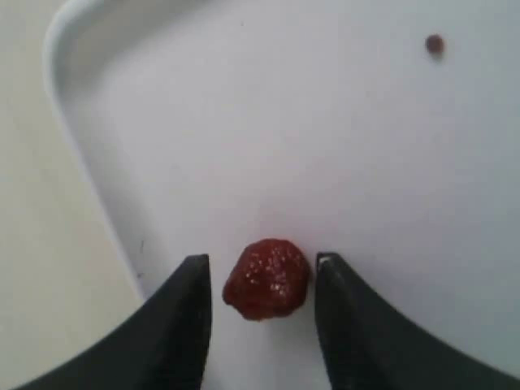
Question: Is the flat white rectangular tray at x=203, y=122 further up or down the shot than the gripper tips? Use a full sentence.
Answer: The flat white rectangular tray at x=203, y=122 is further up in the shot.

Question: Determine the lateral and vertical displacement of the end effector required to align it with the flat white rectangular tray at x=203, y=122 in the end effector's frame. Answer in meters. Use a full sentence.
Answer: To line the gripper up with the flat white rectangular tray at x=203, y=122 in its own frame, it should move 0.020 m left and 0.043 m up.

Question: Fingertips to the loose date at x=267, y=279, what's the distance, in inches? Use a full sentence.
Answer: The Euclidean distance from the gripper fingertips to the loose date at x=267, y=279 is 0.1 in.

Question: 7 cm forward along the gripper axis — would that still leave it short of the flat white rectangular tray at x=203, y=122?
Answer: no

